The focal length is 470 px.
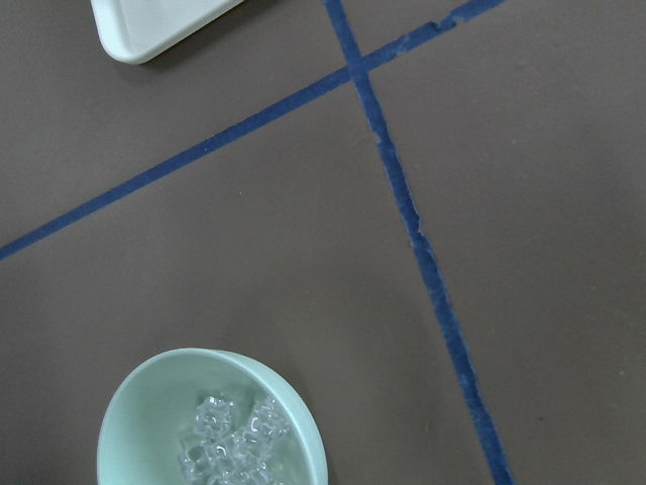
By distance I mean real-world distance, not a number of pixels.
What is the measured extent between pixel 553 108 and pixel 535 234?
0.213 ft

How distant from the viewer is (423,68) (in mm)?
263

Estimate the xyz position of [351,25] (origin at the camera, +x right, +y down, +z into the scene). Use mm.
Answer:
(17, -130, 281)

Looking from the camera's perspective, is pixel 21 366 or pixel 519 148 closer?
pixel 519 148

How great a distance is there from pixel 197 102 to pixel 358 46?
118 millimetres

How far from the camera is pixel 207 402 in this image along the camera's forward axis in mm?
294

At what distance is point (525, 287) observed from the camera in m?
0.239

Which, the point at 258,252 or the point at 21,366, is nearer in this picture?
the point at 258,252

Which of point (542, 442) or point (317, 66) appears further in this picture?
point (317, 66)

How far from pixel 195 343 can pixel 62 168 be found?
0.601ft

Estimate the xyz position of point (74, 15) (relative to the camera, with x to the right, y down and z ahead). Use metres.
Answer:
(-0.200, -0.180, 0.372)

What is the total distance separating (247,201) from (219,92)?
3.10 inches

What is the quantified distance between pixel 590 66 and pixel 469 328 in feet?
0.478

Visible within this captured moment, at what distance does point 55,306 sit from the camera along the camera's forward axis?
0.364 meters

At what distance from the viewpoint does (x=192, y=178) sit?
0.320 m

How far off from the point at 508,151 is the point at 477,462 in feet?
0.536

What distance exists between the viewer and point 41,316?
369mm

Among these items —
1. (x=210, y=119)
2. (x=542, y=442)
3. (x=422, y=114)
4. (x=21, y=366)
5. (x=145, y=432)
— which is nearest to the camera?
(x=542, y=442)

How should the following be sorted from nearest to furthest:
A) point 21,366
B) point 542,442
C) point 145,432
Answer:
point 542,442 < point 145,432 < point 21,366

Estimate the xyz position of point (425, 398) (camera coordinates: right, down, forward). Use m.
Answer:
(0.055, 0.086, 0.255)

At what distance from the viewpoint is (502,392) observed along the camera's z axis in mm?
240

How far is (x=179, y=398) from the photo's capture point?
0.955ft

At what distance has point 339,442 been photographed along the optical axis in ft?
0.891
